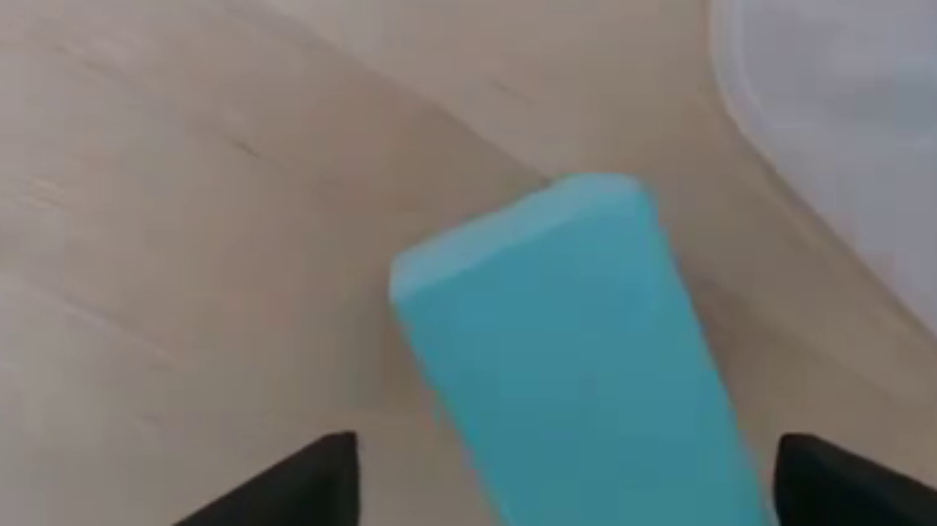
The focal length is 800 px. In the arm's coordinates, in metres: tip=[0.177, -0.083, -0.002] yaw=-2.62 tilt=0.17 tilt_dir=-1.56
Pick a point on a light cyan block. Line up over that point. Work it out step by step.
Light cyan block: at (599, 428)
Going straight down, the gripper lands at: (574, 468)
Error right in the image ≈ -0.001 m
Error up in the image ≈ 0.011 m
Image right, in the arm's axes = (cos(yaw), sin(yaw)) = (cos(-2.62), sin(-2.62)) = (-0.867, -0.498)
Image up, in the arm's axes = (-sin(yaw), cos(yaw)) = (0.498, -0.867)
Move = error right * image right + error up * image up = -0.001 * (-0.867, -0.498) + 0.011 * (0.498, -0.867) = (0.006, -0.009) m
New position = tip + move = (0.177, -0.083) + (0.006, -0.009) = (0.183, -0.092) m
Distance to move = sqrt(0.006^2 + (-0.009)^2) = 0.011 m
Already lined up (within 0.02 m)? 0.011 < 0.02, so yes
